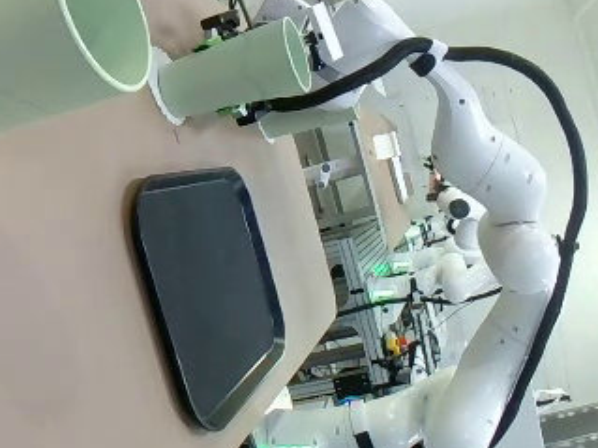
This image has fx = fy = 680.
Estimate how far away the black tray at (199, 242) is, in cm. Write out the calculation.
Real span ≈ 26.1 cm
Opposite edges: (180, 175), (242, 403)
Span in pixels = sqrt((242 - 180)^2 + (403 - 175)^2) = 236 px
Depth = focal length * real span / span in pixels = 680 * 26.1 / 236 = 75.2 cm
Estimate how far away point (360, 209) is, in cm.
295.2
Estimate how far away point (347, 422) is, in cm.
118.4
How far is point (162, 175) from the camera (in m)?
0.685
